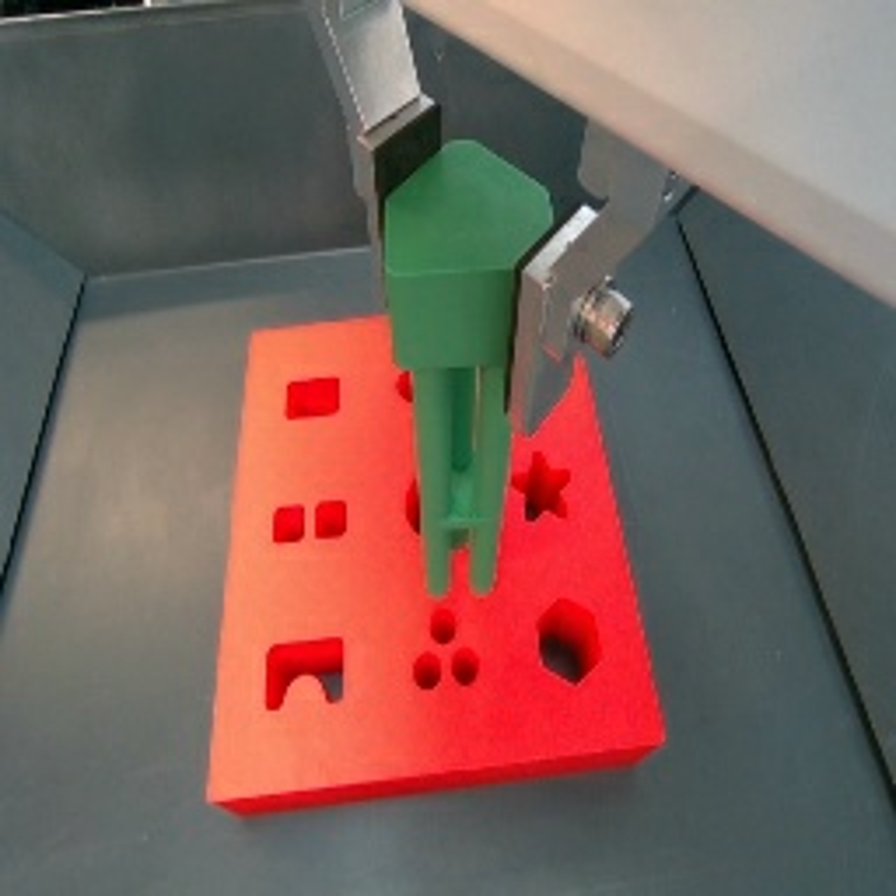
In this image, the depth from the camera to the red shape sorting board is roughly 32.5 centimetres.
